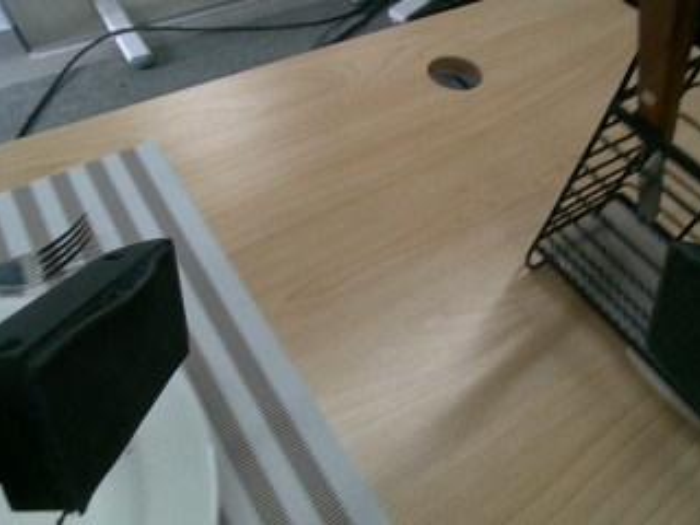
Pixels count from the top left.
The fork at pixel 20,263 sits 11.1 inches from the camera.
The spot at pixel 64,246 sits 11.6 inches from the camera.
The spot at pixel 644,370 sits 10.0 inches from the camera.
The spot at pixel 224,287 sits 11.3 inches from the camera.
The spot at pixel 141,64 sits 56.0 inches from the camera.
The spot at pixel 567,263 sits 11.4 inches from the camera.
